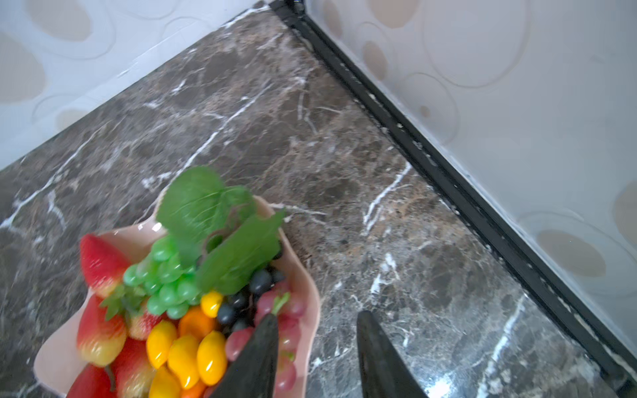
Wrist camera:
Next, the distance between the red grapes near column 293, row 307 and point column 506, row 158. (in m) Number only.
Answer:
0.266
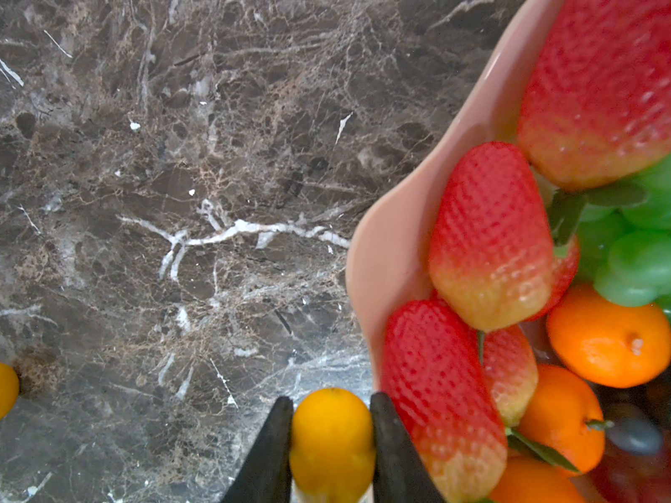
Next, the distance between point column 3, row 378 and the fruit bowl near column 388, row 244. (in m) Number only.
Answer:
0.282
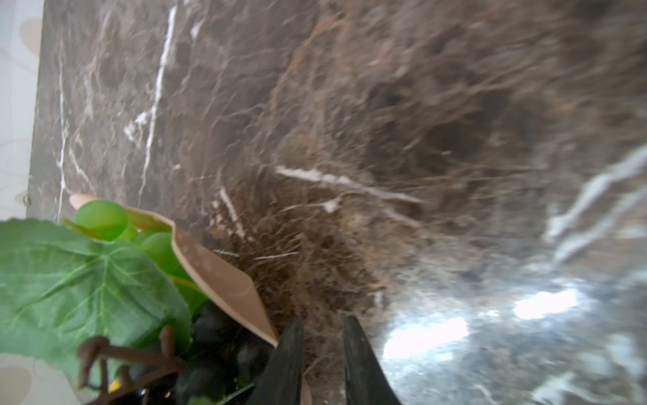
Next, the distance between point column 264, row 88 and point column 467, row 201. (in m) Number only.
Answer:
0.121
